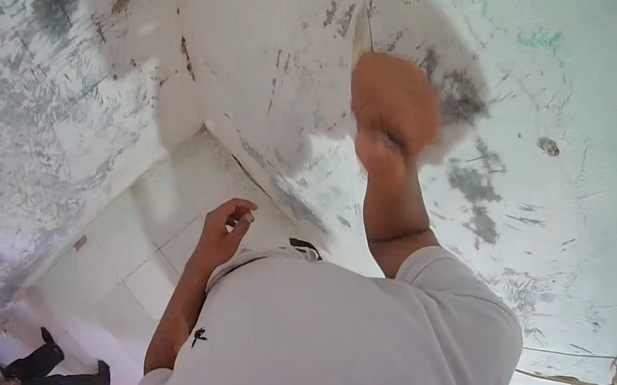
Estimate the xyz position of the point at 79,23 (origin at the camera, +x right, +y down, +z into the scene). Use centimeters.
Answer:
(-52.7, -40.3, 40.1)

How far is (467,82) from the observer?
11.03 inches

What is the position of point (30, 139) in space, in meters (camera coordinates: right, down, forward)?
(-0.804, -0.151, 0.502)

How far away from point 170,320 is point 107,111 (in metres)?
0.752

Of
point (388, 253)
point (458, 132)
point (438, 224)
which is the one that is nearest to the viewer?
point (458, 132)

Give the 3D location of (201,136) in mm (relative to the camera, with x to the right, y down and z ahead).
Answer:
(-599, -320, 1479)

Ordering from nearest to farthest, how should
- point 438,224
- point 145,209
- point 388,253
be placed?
1. point 388,253
2. point 438,224
3. point 145,209

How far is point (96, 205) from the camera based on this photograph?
111.7 cm

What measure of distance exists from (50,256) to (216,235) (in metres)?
1.426

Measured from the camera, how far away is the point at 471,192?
40.0cm

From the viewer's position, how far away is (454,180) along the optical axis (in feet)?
1.339

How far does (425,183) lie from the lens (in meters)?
0.474

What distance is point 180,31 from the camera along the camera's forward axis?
2.382 feet

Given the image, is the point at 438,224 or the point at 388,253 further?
the point at 438,224

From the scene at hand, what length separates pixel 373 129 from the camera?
0.609ft

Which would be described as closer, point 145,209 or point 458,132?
point 458,132

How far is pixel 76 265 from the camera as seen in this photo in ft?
3.802

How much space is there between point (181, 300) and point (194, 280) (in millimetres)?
45

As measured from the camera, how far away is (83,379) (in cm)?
85.3

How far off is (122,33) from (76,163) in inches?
21.62

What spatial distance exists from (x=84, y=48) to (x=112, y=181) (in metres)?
0.798

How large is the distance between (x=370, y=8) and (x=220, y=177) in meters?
1.341
